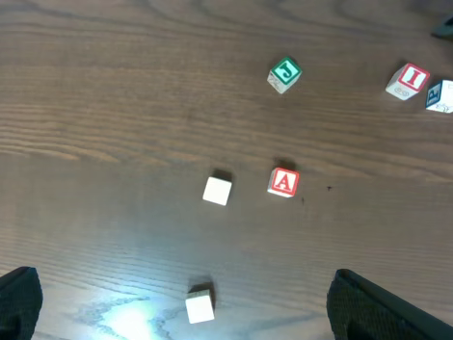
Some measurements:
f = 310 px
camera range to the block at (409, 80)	0.39 metres
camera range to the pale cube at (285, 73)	0.41 metres
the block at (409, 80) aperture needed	0.04 metres
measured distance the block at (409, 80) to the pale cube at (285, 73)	0.15 metres
